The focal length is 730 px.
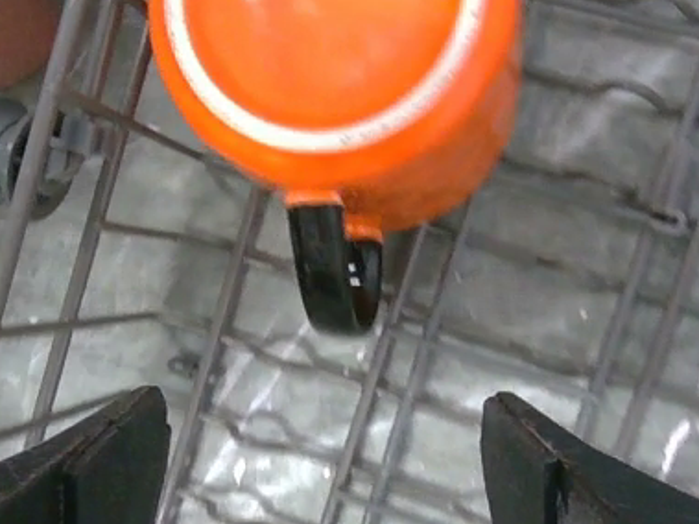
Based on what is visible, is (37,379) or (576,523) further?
(37,379)

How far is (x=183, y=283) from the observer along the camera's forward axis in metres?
0.260

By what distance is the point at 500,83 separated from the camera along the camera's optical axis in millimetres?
165

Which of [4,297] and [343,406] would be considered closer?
[4,297]

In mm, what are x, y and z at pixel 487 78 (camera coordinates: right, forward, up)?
(29, 154, 38)

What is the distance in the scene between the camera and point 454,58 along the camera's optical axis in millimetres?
151

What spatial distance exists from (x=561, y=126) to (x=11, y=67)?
7.33 inches

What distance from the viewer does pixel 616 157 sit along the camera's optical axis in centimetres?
23.6

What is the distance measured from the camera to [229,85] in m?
0.160

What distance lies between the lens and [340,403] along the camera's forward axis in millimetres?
250

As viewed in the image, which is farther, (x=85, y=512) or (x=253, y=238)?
(x=253, y=238)

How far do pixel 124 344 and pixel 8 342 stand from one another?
4.7 centimetres

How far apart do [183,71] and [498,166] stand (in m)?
0.118

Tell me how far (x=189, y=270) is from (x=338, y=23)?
128 millimetres

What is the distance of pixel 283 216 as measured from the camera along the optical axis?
0.254 metres

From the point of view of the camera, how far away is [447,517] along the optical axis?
0.244 meters

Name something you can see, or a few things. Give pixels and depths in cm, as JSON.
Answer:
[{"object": "orange mug", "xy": [329, 19], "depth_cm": 15.7}]

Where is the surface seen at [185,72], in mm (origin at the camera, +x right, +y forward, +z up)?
(-36, 161, 41)
